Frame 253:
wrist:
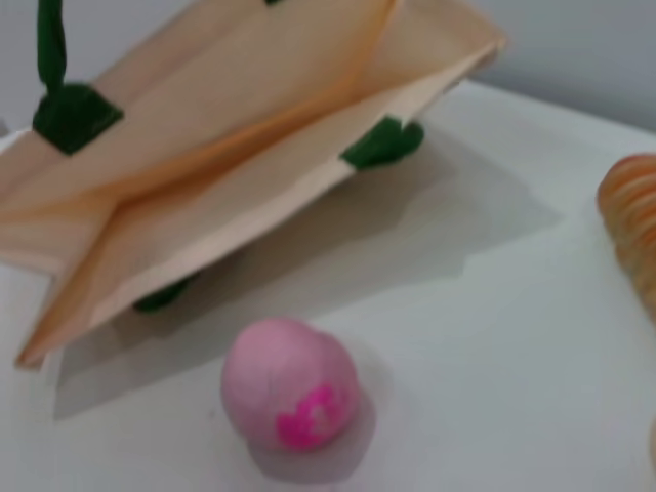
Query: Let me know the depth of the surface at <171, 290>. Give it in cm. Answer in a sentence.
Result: I'd estimate 41.3 centimetres.
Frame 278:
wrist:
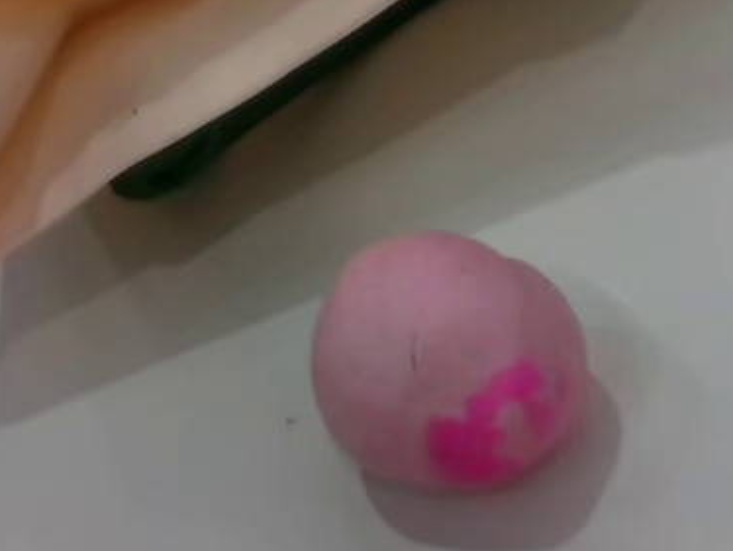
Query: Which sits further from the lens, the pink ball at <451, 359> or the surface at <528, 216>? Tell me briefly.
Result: The surface at <528, 216>, I'd say.
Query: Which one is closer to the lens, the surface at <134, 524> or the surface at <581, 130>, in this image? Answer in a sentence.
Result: The surface at <134, 524> is closer to the camera.
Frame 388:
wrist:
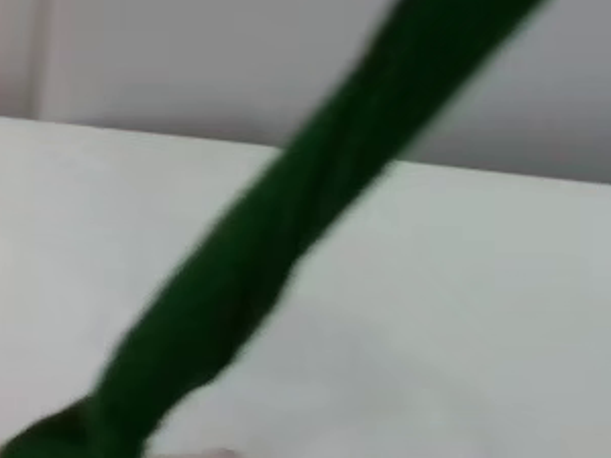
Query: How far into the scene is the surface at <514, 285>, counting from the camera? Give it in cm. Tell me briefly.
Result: Looks like 59.3 centimetres.
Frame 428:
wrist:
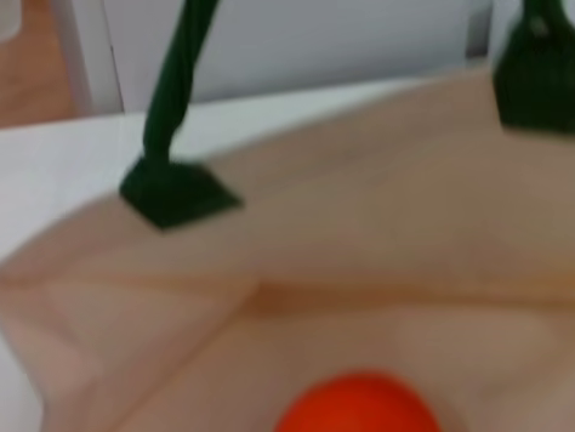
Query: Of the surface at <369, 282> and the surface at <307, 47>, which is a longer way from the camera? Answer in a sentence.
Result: I think the surface at <307, 47>.
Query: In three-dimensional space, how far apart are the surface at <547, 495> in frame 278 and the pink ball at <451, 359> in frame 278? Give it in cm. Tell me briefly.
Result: Around 4.6 centimetres.
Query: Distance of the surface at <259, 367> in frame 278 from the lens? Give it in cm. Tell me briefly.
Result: Close to 34.4 centimetres.
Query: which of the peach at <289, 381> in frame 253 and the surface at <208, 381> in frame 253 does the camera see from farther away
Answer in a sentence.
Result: The surface at <208, 381> in frame 253 is further away.
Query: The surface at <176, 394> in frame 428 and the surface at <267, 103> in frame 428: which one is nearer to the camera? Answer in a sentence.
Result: The surface at <176, 394> in frame 428 sits closer.
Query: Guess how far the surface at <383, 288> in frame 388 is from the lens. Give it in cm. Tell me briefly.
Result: About 57.4 centimetres from the camera.
